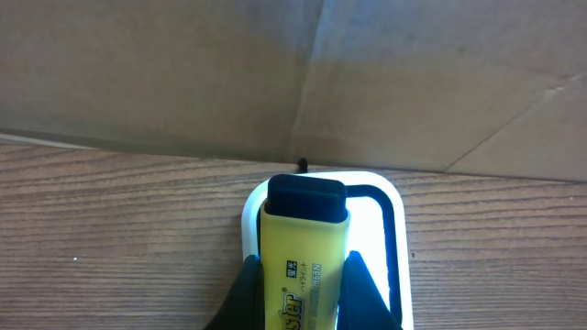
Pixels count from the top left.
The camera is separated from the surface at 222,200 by 243 mm.
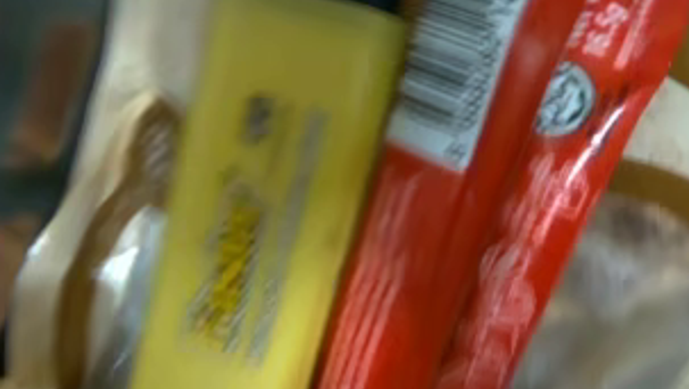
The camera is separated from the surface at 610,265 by 95 mm.
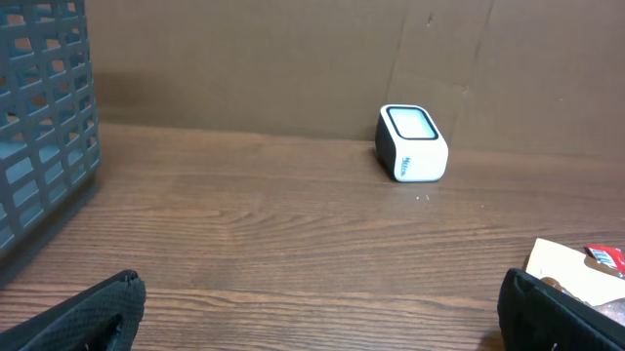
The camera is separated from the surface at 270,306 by 286 mm.
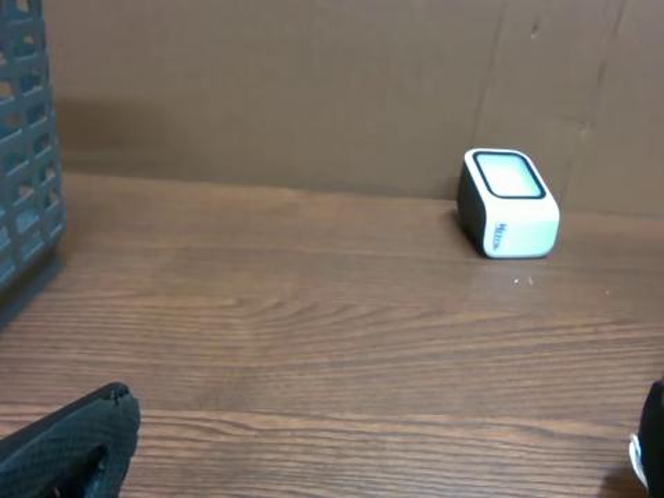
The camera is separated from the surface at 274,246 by 489 mm.
